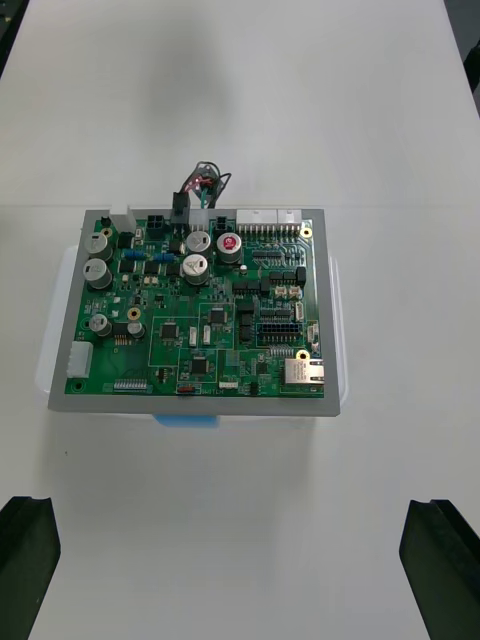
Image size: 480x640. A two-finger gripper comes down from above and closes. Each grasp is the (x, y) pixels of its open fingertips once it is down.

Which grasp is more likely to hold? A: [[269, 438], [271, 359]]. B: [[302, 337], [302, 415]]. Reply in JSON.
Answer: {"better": "B", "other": "slips"}

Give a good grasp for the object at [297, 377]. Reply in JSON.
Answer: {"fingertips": [[301, 347], [304, 404]]}

